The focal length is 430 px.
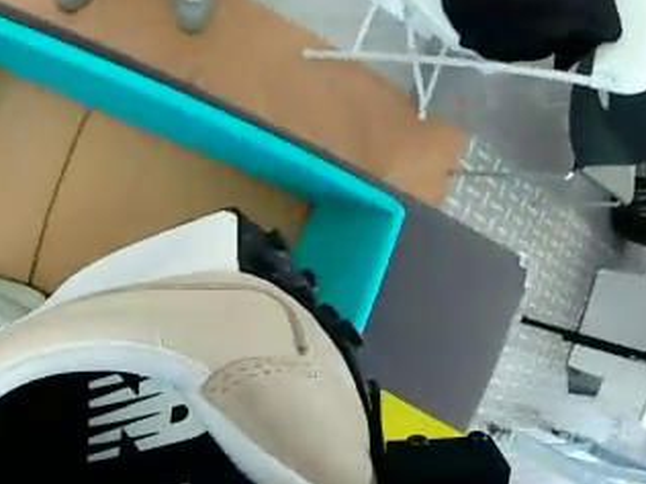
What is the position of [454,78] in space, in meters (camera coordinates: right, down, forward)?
(0.455, -0.574, 1.380)

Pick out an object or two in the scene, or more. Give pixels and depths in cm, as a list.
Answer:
- open teal cardboard shoebox [78,72]: 19.3 cm

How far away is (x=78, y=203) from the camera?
0.302 meters

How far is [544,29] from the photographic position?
2.289 feet

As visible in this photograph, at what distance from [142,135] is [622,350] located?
1.547m

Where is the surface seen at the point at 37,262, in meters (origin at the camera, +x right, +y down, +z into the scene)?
(-0.231, 0.017, 0.293)

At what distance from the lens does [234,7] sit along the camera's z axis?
3.510 ft

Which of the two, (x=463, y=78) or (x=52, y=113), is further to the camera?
(x=463, y=78)

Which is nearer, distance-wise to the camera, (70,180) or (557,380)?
(70,180)

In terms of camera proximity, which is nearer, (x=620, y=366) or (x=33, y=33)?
(x=33, y=33)

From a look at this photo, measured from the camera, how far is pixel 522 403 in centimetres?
173.4

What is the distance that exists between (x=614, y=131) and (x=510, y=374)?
115.9 centimetres

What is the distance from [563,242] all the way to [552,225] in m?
0.116

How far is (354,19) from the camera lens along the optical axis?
1211mm

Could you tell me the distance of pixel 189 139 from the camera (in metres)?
0.297

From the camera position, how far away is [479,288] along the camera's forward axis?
19.37 inches

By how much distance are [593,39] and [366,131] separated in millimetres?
725

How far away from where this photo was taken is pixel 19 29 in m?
0.161
